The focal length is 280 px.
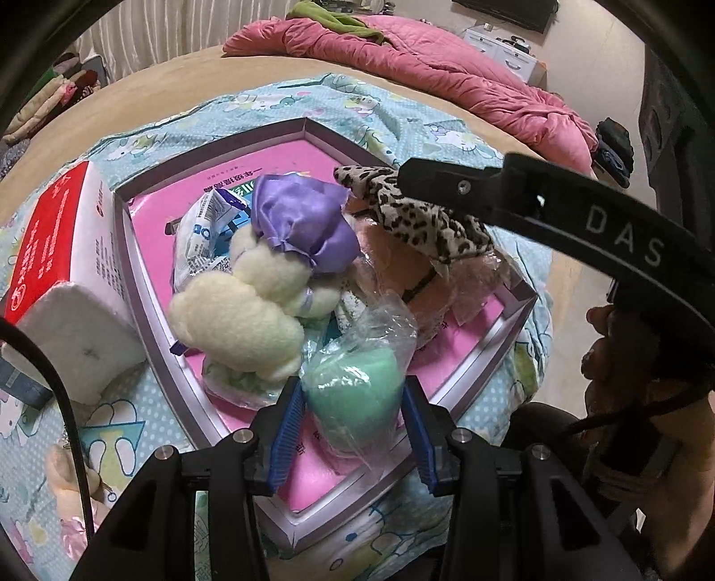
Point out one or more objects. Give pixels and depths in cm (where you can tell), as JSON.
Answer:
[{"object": "clear plastic bag", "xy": [357, 402]}, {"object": "shallow pink box", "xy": [313, 147], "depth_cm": 26.5}, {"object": "purple satin scrunchie", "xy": [304, 224], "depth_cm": 11.3}]

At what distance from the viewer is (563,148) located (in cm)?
39.1

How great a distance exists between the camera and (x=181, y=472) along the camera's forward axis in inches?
2.38

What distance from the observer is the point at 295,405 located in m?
0.100

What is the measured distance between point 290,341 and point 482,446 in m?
0.086

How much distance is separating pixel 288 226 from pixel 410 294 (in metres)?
0.071

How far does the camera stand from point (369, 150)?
0.877 feet

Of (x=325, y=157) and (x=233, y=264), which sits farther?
(x=325, y=157)

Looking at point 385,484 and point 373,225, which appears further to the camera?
point 373,225

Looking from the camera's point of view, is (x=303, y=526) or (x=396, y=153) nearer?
(x=303, y=526)

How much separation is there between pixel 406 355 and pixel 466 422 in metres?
0.077

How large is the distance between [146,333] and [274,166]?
19.9cm

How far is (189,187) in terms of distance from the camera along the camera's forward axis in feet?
0.670

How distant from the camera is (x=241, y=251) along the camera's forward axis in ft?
0.369

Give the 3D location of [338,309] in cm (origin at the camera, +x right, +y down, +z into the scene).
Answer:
(-0.9, -0.2, 15.0)

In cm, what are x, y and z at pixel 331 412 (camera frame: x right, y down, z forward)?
(-0.9, 3.9, 10.2)

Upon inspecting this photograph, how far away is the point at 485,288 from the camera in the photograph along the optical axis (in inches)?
6.18

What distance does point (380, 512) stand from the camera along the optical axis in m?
0.118
